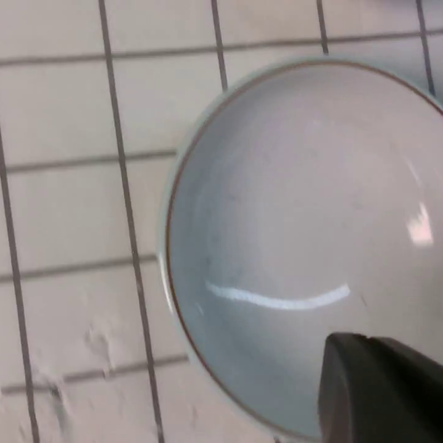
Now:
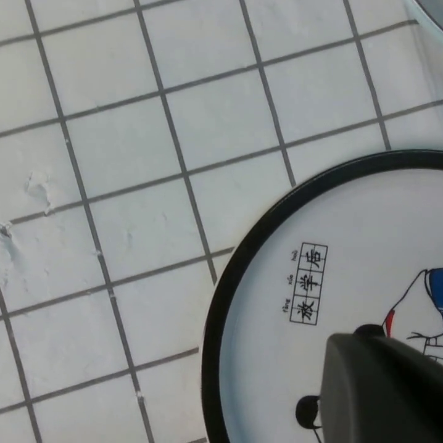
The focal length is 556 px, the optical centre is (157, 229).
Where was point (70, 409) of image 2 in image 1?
out of view
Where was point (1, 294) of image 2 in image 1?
out of view
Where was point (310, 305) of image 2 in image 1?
out of view
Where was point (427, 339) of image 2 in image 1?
out of view
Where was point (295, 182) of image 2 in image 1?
hidden
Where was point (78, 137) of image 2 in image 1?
[157, 292]
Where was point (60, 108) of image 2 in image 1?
[143, 257]
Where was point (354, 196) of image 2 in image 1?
hidden
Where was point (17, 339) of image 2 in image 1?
out of view
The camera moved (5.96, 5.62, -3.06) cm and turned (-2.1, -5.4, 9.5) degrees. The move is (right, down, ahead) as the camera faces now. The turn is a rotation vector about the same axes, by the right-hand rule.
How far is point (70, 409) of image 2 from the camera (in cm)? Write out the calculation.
Match in image 1: out of view, so can't triangulate
Depth ≈ 24.7 cm
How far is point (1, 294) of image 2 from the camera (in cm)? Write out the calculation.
Match in image 1: out of view, so can't triangulate
Depth ≈ 24.6 cm
